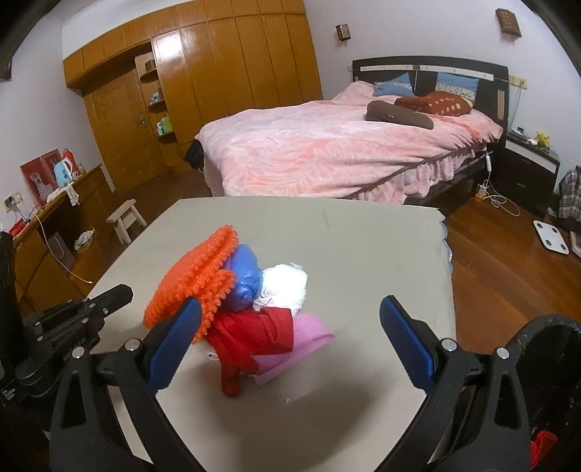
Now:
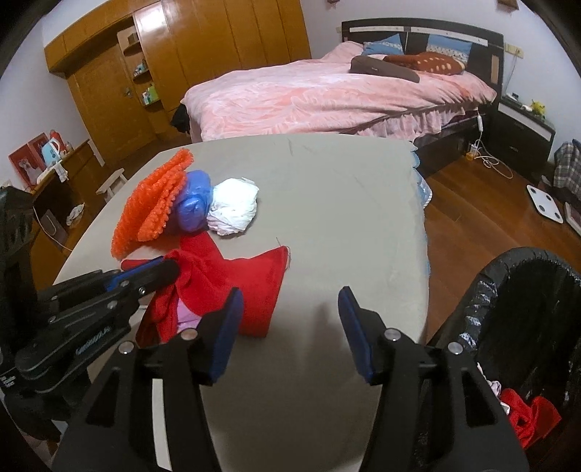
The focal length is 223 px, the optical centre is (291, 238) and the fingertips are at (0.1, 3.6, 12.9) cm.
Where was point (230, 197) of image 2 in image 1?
[280, 285]
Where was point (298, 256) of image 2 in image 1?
[342, 337]
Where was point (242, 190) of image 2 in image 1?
[292, 277]
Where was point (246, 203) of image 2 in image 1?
[297, 292]
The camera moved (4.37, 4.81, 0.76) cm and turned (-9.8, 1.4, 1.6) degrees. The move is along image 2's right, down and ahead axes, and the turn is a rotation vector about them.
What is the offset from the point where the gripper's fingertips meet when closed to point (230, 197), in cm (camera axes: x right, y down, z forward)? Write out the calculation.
Same point in image 1: (280, 285)
Lens distortion: small
Corrected for the turn = (280, 285) rotated by (9.8, -1.4, -1.6) degrees = (276, 247)
Disparity in y = 247 - 197 = 50 px
Pixels from centre = 247 - 238 = 9 px
Depth = (focal length × move down - pixels from centre × move ahead) / disparity = (223 × 4.81 - 9 × 0.76) / 50 = (1072.63 - 6.84) / 50 = 1065.79 / 50 = 21.3 cm
Right of the camera ≈ -6.1 cm
Down from the camera ≈ -4.0 cm
From the fingertips = (right, down, depth) - fingertips = (-6.1, -4.0, 21.3) - (0.1, 3.6, 12.9) = (-6.2, -7.6, 8.4) cm
Between the fingers? no
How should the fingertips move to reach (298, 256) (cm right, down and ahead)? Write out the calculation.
Same point in image 1: (342, 337)
Lens distortion: too large to triangulate
Depth ≈ 18.8 cm
Right of the camera = (x - centre x) × depth / focal length = (298 - 291) × 18.8 / 223 = 0.6 cm
Down from the camera = (y - centre y) × depth / focal length = (256 - 238) × 18.8 / 223 = 1.5 cm
From the fingertips = (right, down, depth) - fingertips = (0.6, 1.5, 18.8) - (0.1, 3.6, 12.9) = (0.5, -2.1, 5.9) cm
Between the fingers? no
